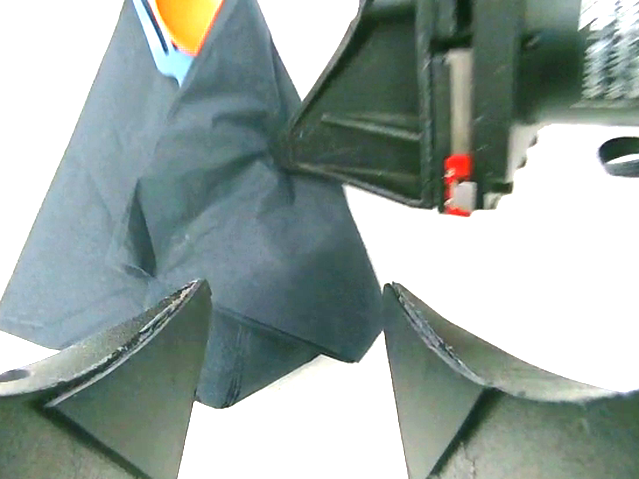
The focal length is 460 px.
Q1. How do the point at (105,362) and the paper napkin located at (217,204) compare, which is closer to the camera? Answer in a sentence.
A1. In the comparison between the point at (105,362) and the paper napkin located at (217,204), the closer to the camera is the point at (105,362).

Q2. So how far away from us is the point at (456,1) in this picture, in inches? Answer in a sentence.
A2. The range from the camera to the point at (456,1) is 4.6 inches.

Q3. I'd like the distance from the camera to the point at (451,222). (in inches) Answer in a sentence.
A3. The point at (451,222) is at a depth of 8.5 inches.

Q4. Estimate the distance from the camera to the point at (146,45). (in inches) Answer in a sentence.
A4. In this image, the depth of the point at (146,45) is roughly 8.3 inches.

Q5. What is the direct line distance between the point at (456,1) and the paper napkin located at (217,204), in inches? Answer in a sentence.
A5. The direct distance between the point at (456,1) and the paper napkin located at (217,204) works out to 4.7 inches.

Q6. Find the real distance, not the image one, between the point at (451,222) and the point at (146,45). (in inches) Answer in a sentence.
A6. A string stretched from the point at (451,222) to the point at (146,45) would measure 6.5 inches.

